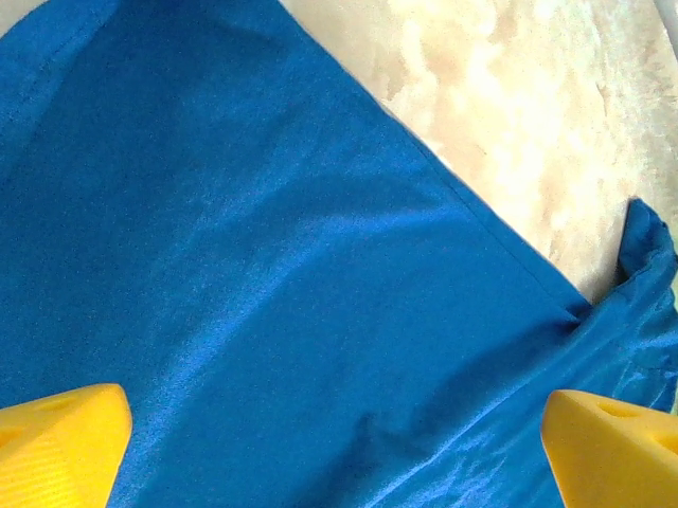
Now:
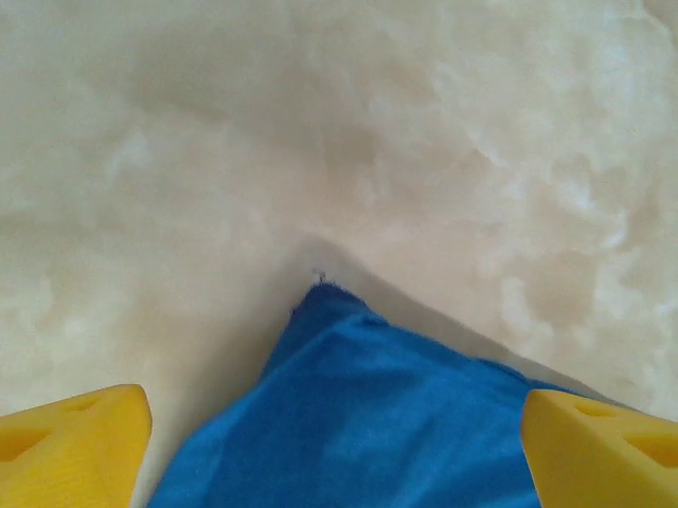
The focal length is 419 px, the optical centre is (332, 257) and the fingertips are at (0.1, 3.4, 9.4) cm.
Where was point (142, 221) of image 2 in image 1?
out of view
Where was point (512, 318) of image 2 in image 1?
[409, 55]
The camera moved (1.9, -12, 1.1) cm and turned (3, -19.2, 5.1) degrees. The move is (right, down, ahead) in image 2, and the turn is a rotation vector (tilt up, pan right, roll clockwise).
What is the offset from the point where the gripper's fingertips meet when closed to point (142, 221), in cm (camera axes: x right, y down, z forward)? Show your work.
In image 1: out of view, so can't triangulate
Depth by eye: about 13.5 cm
Right of the camera = (x - centre x) * depth / focal length = (142 - 332) * 13.5 / 419 = -6.1 cm
Down from the camera = (y - centre y) * depth / focal length = (221 - 257) * 13.5 / 419 = -1.2 cm
From the fingertips = (right, down, depth) - fingertips = (-6.1, -1.2, 13.5) - (0.1, 3.4, 9.4) = (-6.2, -4.6, 4.1) cm
Between the fingers? no
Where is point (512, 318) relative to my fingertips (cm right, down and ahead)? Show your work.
In image 1: (409, 55)
Lens distortion: small
Without the rotation = (409, 55) rotated by (-3, 19.2, -5.1) degrees = (545, 46)
Shift in y = 46 - 318 = -272 px
Pixels from centre = 46 - 257 = -211 px
Depth = (focal length * move down - pixels from centre * move ahead) / shift = (419 * (-12) - (-211) * 1.1) / (-272) = (-5028 - (-232.1)) / (-272) = -4795.9 / (-272) = 17.6 cm
Right of the camera = (x - centre x) * depth / focal length = (512 - 332) * 17.6 / 419 = 7.6 cm
Down from the camera = (y - centre y) * depth / focal length = (318 - 257) * 17.6 / 419 = 2.6 cm
From the fingertips = (right, down, depth) - fingertips = (7.6, 2.6, 17.6) - (0.1, 3.4, 9.4) = (7.5, -0.8, 8.2) cm
Between the fingers? no
